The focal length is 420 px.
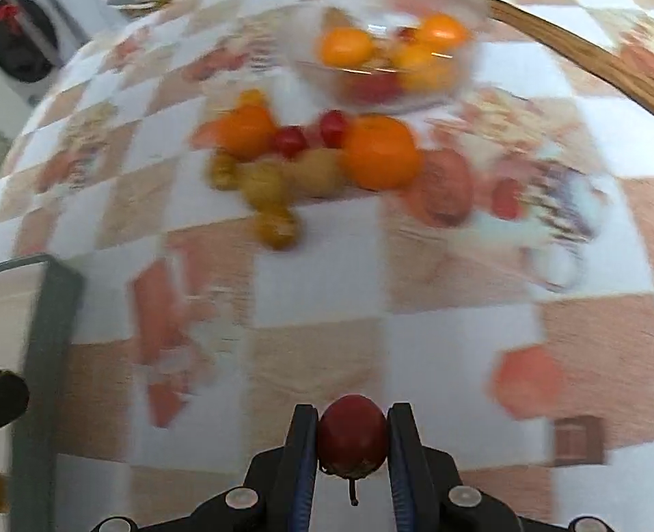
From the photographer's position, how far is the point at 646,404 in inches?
5.03

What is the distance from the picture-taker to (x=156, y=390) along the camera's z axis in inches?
7.52

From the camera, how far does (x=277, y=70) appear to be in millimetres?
295

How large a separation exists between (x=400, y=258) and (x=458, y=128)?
9.0 centimetres

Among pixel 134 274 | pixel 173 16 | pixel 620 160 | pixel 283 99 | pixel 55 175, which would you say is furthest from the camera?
pixel 173 16

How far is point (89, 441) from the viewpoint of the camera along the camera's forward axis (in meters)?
0.188

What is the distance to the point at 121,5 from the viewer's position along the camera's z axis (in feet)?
5.486

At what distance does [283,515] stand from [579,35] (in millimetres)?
350

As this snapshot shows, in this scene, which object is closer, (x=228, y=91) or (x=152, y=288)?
(x=152, y=288)

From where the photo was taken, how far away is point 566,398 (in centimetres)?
14.0

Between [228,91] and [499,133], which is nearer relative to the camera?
[499,133]

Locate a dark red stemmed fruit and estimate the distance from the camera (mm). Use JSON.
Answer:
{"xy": [352, 441], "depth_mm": 105}

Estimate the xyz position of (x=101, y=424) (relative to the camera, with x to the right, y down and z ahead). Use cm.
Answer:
(-12.3, 8.1, 19.0)

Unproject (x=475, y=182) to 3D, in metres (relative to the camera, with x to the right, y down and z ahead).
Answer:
(0.074, -0.043, 0.200)

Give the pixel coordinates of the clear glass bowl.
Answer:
(387, 44)

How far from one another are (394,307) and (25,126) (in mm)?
511

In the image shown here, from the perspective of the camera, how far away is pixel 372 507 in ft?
0.462

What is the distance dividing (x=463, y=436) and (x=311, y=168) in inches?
5.57

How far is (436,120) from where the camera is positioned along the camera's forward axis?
0.746ft
